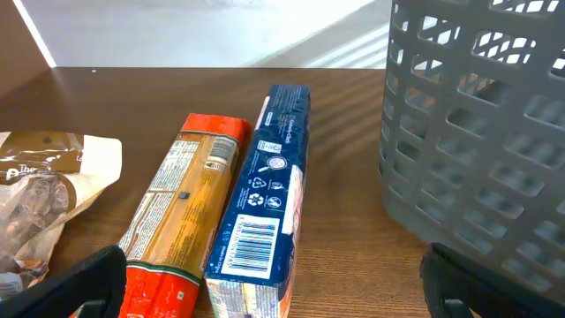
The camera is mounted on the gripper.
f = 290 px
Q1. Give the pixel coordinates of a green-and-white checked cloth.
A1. I don't see the green-and-white checked cloth anywhere in the frame.

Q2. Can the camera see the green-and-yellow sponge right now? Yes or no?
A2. no

Q3. Point to a blue box.
A3. column 264, row 203

Q4. How far off is pixel column 342, row 71 from pixel column 373, row 140?
A4. 23.5cm

